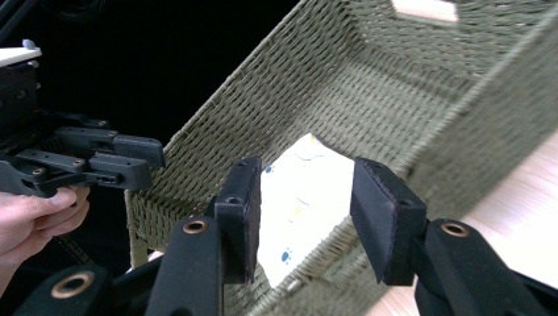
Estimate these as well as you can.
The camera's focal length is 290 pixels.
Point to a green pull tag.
can't see any green pull tag
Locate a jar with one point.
jar not visible
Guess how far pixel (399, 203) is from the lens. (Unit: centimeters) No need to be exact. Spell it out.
seven centimetres
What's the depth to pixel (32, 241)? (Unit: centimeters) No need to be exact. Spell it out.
twenty-three centimetres
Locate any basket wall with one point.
(216, 132)
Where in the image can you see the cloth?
(305, 198)
